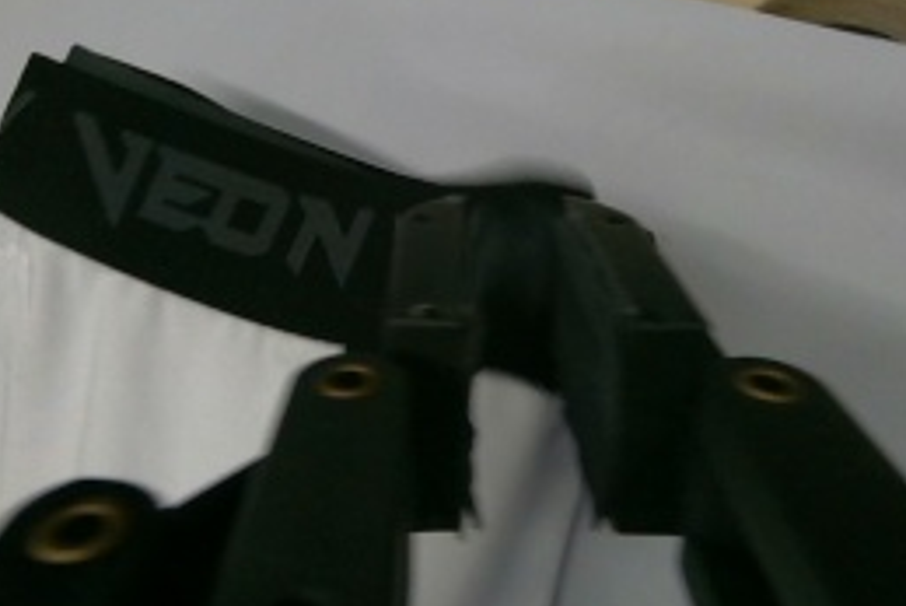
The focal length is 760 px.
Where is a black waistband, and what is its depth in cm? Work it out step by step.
Position in the image: (204, 201)
Endpoints: (172, 288), (237, 118)
Span in pixels = sqrt((237 - 172)**2 + (288 - 118)**2) = 182 px
Physical span ~ 4.0 cm
Distance = focal length * physical span / span in pixels = 760 * 4.0 / 182 = 16.7 cm
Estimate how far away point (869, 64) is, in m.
0.164
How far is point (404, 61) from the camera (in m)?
0.211
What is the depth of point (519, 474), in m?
0.140
